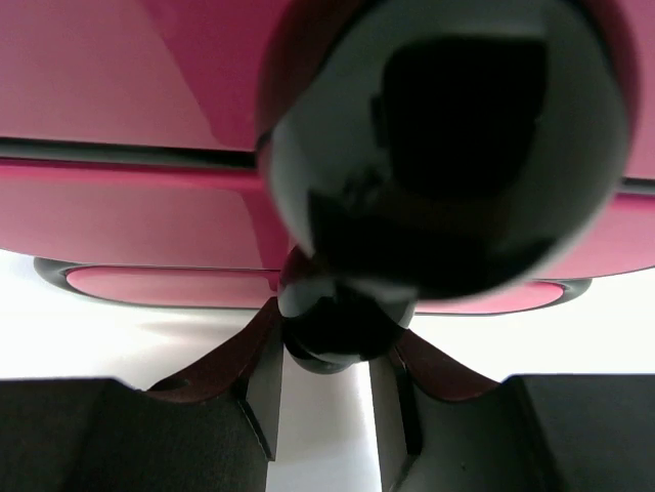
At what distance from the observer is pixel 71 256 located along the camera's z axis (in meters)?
0.104

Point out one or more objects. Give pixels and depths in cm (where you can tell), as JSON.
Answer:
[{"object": "large knob", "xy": [440, 144]}, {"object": "small knob", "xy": [333, 333], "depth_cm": 9.3}]

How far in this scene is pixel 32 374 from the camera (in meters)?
0.158

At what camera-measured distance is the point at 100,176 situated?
2.73 inches

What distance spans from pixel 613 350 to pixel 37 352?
25.5 cm

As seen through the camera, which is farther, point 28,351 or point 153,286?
point 28,351

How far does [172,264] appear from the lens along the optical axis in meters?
0.109

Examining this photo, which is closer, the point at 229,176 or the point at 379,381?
the point at 229,176

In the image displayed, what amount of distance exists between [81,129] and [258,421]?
0.065 m

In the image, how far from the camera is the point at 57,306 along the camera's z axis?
0.554 ft

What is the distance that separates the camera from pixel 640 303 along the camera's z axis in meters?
0.198

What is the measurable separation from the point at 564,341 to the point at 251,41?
0.194 meters

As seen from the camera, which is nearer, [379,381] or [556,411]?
[556,411]

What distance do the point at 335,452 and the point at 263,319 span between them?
73mm

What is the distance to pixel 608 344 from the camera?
18.9 centimetres

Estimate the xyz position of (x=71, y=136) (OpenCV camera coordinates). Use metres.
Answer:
(-0.042, -0.018, 0.064)

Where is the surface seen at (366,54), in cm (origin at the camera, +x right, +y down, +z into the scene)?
(0.4, -2.3, 4.7)

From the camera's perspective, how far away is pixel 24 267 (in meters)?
0.172
